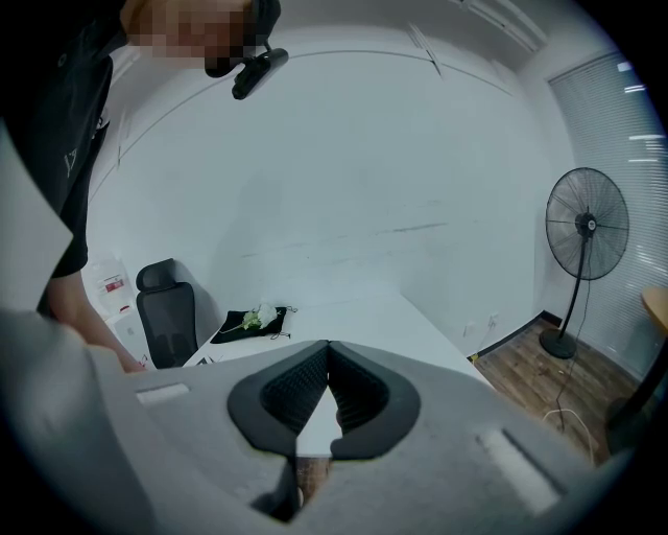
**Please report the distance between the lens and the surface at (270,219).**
66.9 cm.

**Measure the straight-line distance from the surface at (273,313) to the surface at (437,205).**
90.7 cm.

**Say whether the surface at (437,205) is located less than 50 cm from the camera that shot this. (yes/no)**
No.

